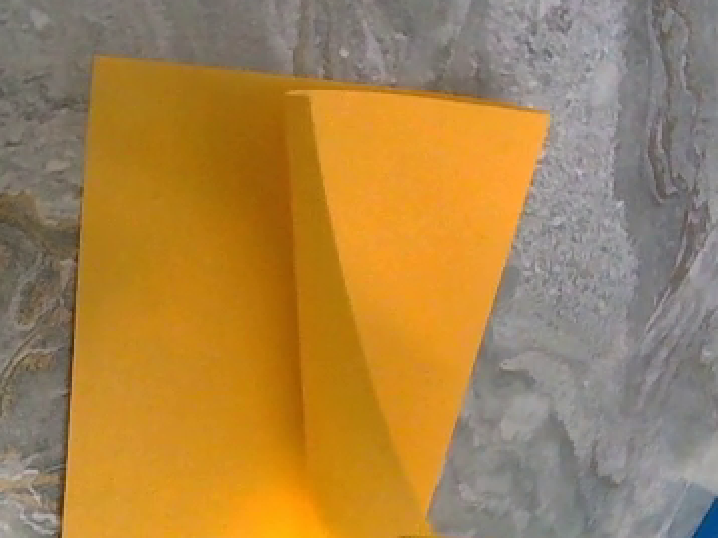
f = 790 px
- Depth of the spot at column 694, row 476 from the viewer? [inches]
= 14.2
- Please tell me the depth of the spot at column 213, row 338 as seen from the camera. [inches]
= 5.2
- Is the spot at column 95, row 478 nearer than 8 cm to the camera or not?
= No
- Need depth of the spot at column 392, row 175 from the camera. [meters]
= 0.149
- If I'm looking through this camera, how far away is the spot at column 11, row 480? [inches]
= 4.6
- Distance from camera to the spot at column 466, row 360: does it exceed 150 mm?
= Yes
